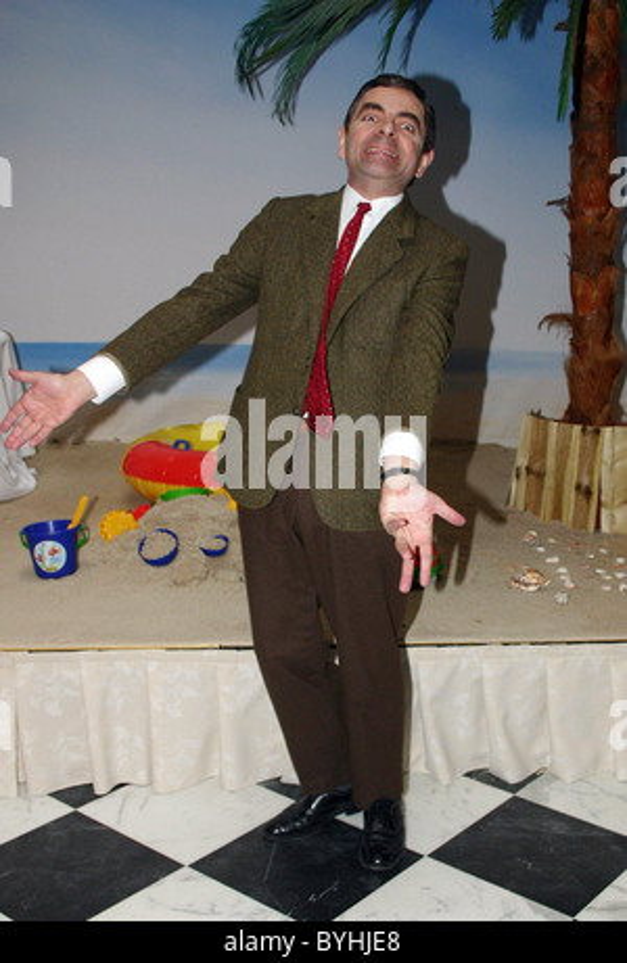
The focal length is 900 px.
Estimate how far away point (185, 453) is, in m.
3.11
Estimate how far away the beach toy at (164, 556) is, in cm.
247.1
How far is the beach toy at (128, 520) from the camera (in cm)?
270.7
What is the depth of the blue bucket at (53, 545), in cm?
239.6
